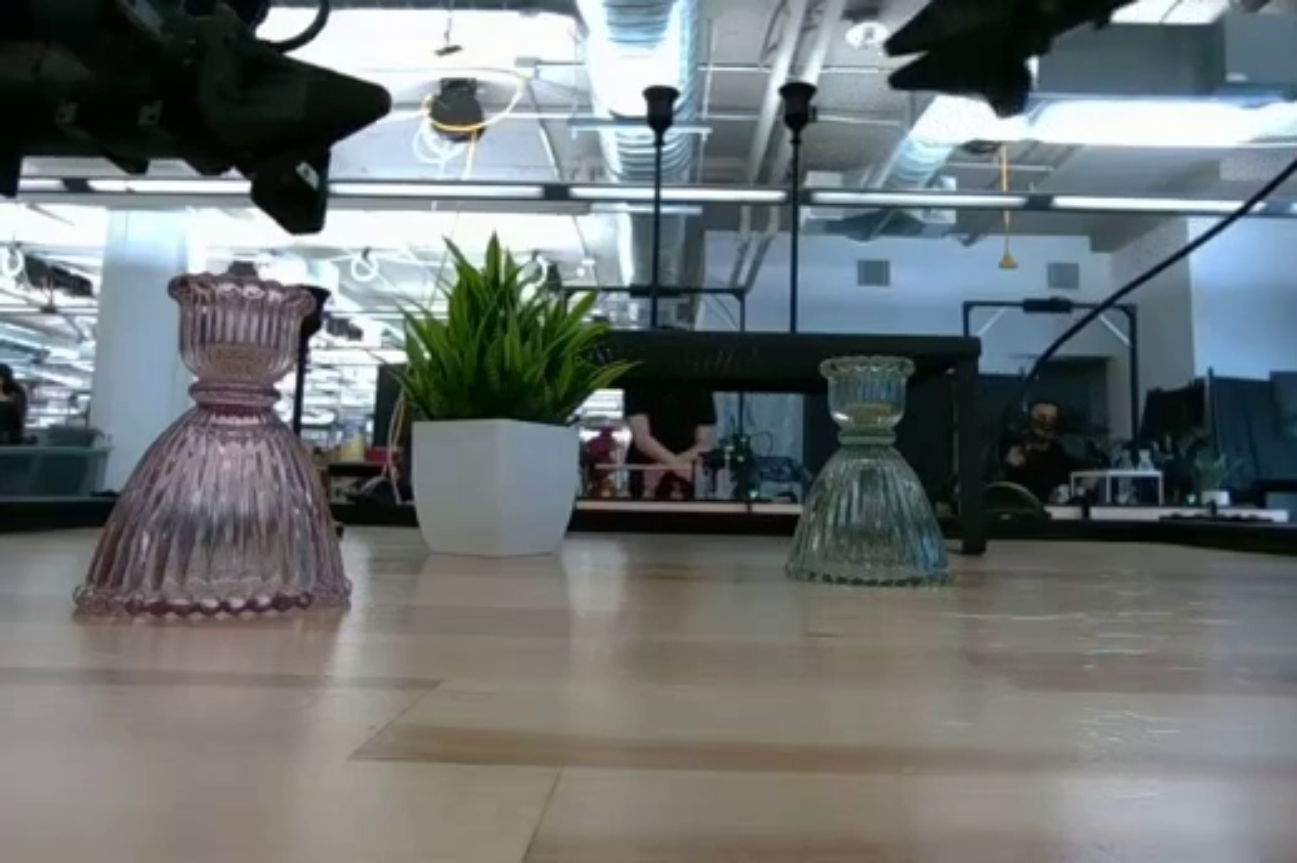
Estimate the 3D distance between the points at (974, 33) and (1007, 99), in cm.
9.2
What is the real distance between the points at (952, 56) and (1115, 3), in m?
0.10
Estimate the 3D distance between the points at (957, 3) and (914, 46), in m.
0.04
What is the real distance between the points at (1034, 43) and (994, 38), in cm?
3.2
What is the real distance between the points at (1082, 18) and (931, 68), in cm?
9.7
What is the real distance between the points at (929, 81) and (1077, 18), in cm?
9.7
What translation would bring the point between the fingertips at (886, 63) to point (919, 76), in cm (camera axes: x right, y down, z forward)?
2.6, 0.5, 1.0
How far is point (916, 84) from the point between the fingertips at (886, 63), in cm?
2.9
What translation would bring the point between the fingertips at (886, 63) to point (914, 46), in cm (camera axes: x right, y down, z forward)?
1.0, 0.1, -2.9
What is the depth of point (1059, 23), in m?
0.54
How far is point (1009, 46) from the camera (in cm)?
57.8
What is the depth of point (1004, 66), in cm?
61.0
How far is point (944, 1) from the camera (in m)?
0.54
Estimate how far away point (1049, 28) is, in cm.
54.1
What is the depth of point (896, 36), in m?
0.55
